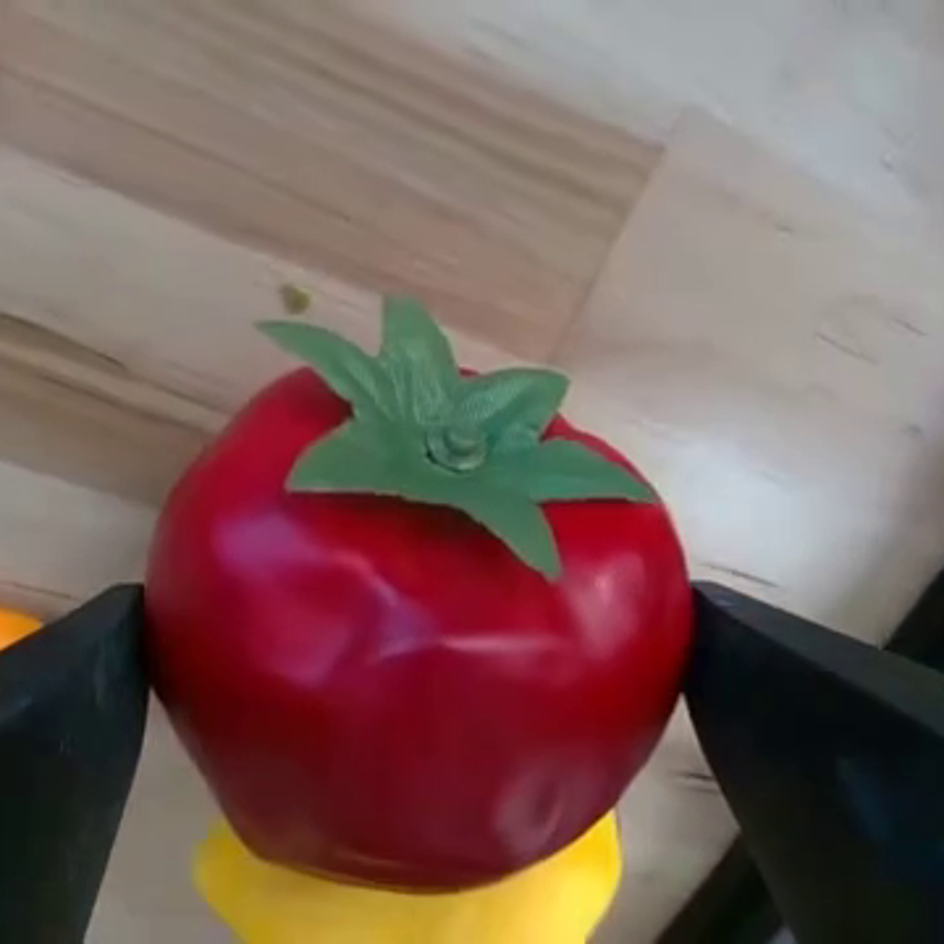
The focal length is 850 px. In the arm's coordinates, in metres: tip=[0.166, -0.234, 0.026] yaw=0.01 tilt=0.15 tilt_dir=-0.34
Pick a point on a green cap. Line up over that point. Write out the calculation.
Green cap: pixel (439, 433)
Where the gripper would land: (429, 618)
Offset right in the picture ≈ -0.002 m
Offset up in the picture ≈ 0.026 m
Picture right, in the arm's axes = (cos(yaw), sin(yaw)) = (cos(0.01), sin(0.01)) = (1.000, 0.010)
Picture up, in the arm's axes = (-sin(yaw), cos(yaw)) = (-0.010, 1.000)
Move = offset right · picture right + offset up · picture up = -0.002 · (1.000, 0.010) + 0.026 · (-0.010, 1.000) = (-0.002, 0.026) m
Target = tip + move = (0.166, -0.234) + (-0.002, 0.026) = (0.164, -0.208) m
Distance to move = √((-0.002)² + 0.026²) = 0.026 m
Already lined up (within 0.02 m)? 0.026 ≥ 0.02, so no
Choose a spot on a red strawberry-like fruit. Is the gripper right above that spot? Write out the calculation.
Red strawberry-like fruit: pixel (418, 659)
Where the gripper would land: (429, 618)
Offset right in the picture ≈ -0.007 m
Offset up in the picture ≈ 0.009 m (as if seen from straight overhead; perspective puts the point's pixel below the landing spot)
Picture right, in the arm's axes = (cos(yaw), sin(yaw)) = (cos(0.01), sin(0.01)) = (1.000, 0.010)
Picture up, in the arm's axes = (-sin(yaw), cos(yaw)) = (-0.010, 1.000)
Move = offset right · picture right + offset up · picture up = -0.007 · (1.000, 0.010) + 0.009 · (-0.010, 1.000) = (-0.007, 0.009) m
Target = tip + move = (0.166, -0.234) + (-0.007, 0.009) = (0.159, -0.225) m
Distance to move = √((-0.007)² + 0.009²) = 0.011 m
Lined up (within 0.02 m)? 0.011 < 0.02, so yes
